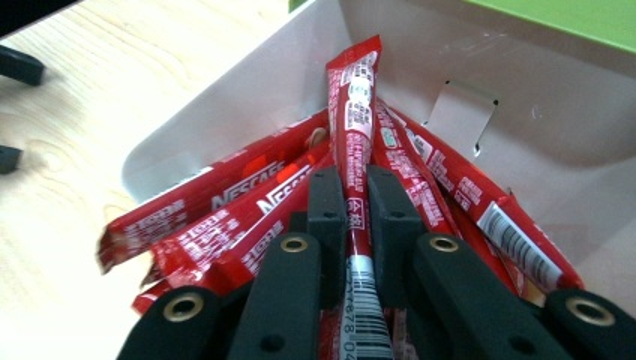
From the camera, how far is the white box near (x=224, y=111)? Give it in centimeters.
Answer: It's 11.8cm away.
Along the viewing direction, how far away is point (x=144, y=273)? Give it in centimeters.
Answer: About 18.6cm from the camera.
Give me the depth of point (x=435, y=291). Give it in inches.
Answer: It's about 2.4in away.
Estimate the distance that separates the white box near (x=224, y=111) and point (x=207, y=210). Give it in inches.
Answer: Just about 1.4in.
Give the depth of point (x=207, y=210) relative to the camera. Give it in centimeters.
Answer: That's 11.5cm.
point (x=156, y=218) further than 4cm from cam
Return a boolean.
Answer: True
